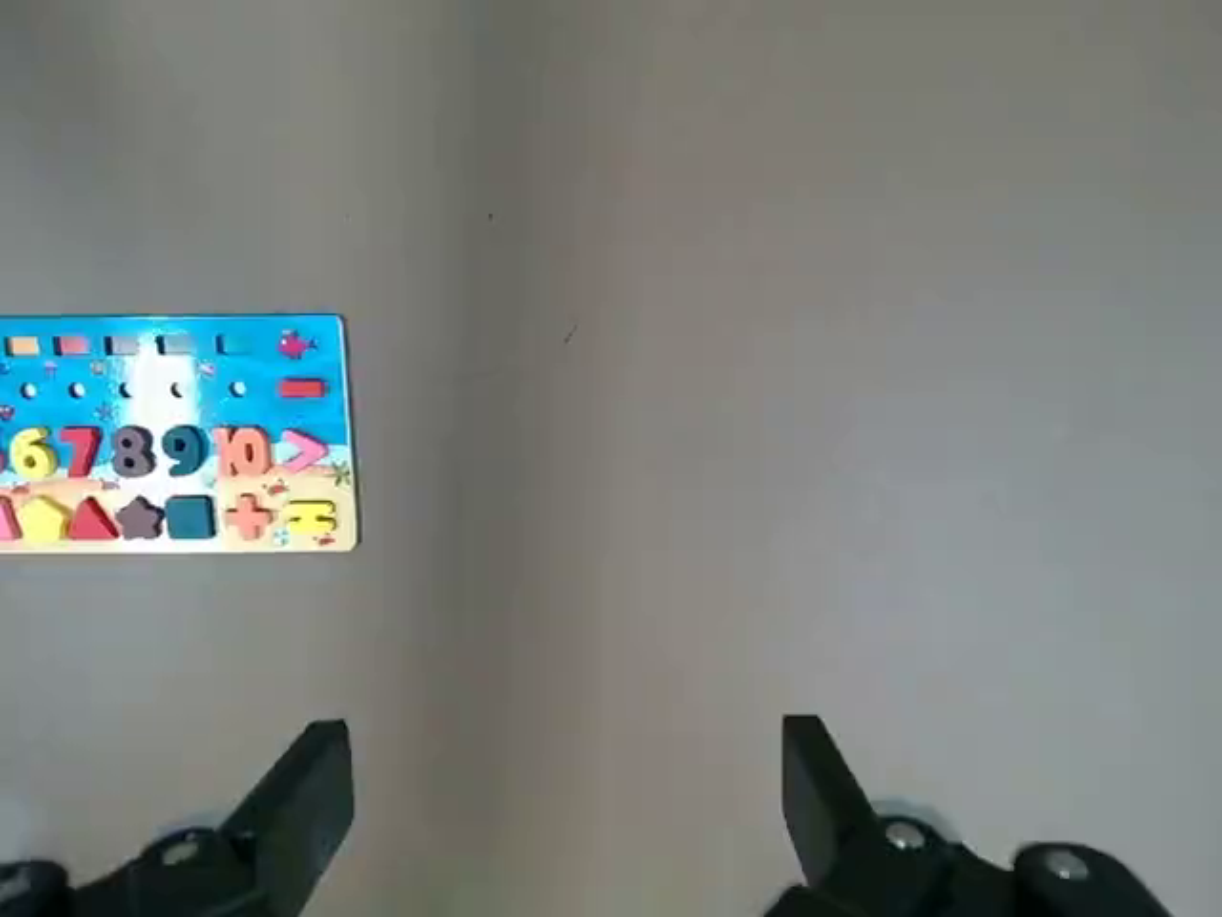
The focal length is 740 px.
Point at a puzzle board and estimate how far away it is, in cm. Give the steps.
Pixel: (188, 434)
Edges: (178, 318), (178, 551)
Size in the image = 551 − 318 = 233 px
Actual size ≈ 17.8 cm
Distance = focal length × actual size ÷ size in the image = 740 × 17.8 ÷ 233 = 56.5 cm
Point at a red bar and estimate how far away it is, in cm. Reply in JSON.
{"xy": [291, 386], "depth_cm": 54.7}
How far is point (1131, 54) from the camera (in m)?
0.500
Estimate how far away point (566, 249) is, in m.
0.529
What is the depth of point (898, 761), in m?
0.595
